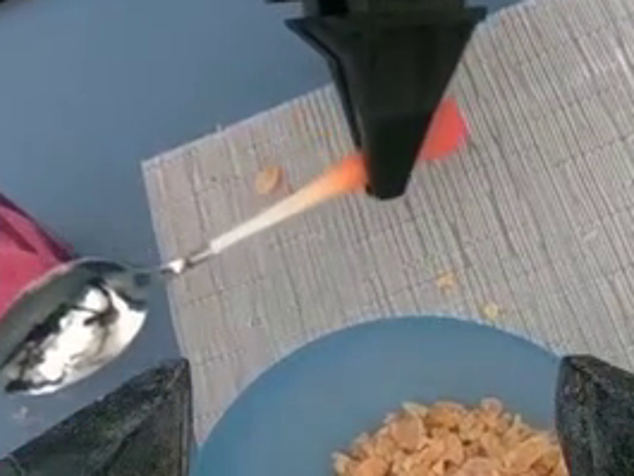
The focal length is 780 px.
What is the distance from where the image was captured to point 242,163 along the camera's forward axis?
0.40m

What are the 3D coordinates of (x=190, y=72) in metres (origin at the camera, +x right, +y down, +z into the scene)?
(-0.070, -0.091, 0.430)

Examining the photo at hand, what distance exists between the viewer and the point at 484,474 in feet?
0.93

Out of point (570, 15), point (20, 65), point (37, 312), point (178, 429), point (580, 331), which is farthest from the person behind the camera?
point (20, 65)

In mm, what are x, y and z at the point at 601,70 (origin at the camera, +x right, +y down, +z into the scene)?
(131, -77, 361)

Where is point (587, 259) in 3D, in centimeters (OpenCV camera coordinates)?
(11.6, 0.9, 33.3)

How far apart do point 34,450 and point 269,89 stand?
0.35 metres

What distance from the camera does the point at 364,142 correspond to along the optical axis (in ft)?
0.99

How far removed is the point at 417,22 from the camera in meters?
0.27

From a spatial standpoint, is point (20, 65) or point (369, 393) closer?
point (369, 393)

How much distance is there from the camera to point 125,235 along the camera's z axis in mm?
406

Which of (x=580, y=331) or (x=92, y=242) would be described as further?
(x=92, y=242)

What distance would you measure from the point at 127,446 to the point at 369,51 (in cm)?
21.9

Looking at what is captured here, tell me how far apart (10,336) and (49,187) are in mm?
179

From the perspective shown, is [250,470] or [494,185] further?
[494,185]

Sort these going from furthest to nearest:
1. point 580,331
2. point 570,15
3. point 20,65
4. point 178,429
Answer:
point 20,65
point 570,15
point 580,331
point 178,429

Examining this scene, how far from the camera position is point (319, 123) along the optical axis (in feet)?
1.30

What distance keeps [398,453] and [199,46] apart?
0.25 m

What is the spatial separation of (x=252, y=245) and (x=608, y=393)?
0.30 meters

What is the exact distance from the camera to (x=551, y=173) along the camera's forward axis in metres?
0.35

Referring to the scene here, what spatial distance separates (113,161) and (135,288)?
0.529ft

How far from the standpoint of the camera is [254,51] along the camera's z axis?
1.388 feet

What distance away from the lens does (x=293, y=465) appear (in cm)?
30.9
